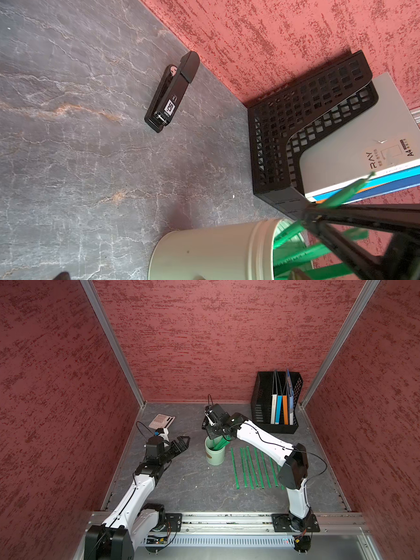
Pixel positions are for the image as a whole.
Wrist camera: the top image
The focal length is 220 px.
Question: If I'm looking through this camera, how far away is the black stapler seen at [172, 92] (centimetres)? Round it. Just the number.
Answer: 33

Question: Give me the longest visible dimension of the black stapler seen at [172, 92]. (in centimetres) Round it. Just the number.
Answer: 15

